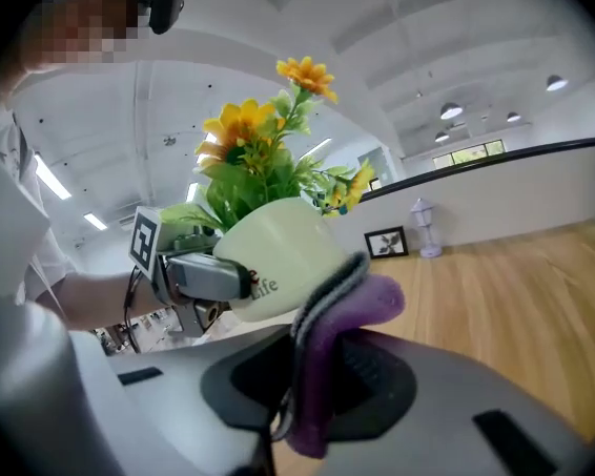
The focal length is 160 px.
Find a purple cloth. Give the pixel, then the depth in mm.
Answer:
[336,316], 77 mm

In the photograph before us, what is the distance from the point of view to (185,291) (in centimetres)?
11.8

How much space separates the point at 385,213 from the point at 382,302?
0.55 metres

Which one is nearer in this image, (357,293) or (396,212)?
(357,293)

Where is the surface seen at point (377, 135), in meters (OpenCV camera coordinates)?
(1.692, -2.259, 2.843)

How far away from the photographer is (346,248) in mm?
701

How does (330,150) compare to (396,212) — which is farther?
(330,150)

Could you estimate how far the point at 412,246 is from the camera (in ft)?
1.64

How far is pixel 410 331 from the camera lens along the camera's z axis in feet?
0.71

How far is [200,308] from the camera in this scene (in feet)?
0.44

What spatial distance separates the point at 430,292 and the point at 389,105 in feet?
16.66

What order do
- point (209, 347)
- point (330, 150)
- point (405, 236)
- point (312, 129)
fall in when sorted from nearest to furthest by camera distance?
1. point (209, 347)
2. point (405, 236)
3. point (312, 129)
4. point (330, 150)

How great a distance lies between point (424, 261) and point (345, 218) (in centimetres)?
35.4

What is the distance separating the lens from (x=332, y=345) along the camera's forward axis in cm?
8.0

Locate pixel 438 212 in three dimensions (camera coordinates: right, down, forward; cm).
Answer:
(46.5, -8.9, 40.7)

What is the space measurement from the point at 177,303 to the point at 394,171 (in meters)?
5.16

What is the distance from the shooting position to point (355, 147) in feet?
14.23

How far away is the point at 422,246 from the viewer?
473 mm
